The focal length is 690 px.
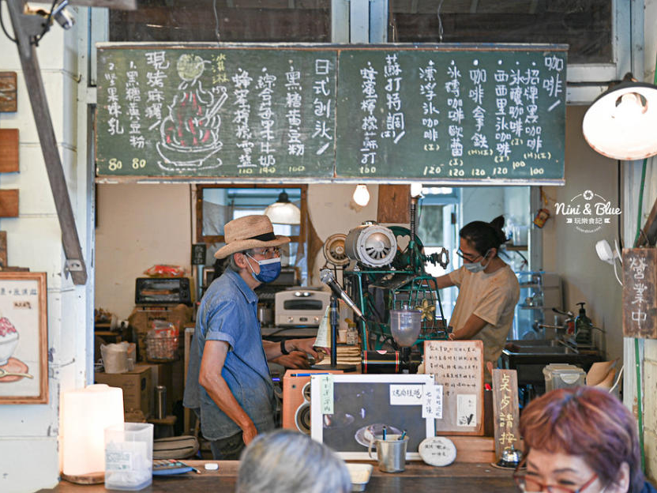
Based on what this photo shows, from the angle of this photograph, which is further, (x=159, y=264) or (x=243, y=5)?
(x=159, y=264)

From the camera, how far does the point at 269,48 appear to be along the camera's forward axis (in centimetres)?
289

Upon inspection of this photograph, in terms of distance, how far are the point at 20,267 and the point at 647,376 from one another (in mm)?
2636

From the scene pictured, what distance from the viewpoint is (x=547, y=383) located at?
323 cm

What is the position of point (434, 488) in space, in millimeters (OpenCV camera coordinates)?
(403, 918, 2600)

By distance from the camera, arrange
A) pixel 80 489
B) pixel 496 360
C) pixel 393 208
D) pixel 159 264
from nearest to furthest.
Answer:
1. pixel 80 489
2. pixel 496 360
3. pixel 393 208
4. pixel 159 264

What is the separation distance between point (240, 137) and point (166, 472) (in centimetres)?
141

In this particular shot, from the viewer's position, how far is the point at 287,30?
3.01 metres

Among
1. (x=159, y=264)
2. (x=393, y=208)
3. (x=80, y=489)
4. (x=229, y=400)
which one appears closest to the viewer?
(x=80, y=489)

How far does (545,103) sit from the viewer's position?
2.91 m

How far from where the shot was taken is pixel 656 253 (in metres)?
2.80

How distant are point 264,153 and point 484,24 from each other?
3.80ft

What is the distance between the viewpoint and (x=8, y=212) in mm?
2731

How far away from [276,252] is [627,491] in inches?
84.5

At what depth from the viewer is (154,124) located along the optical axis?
2.90 m

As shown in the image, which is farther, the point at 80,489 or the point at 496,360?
the point at 496,360

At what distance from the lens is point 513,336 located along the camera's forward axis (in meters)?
6.69

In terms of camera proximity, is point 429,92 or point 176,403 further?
point 176,403

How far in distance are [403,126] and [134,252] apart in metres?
6.14

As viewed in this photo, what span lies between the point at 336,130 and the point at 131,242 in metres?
6.04

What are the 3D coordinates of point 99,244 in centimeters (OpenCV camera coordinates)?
(-282, -2, 841)

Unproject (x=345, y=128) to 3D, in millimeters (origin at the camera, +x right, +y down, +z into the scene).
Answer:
(72, -498, 2891)

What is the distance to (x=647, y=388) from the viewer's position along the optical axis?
2904 millimetres
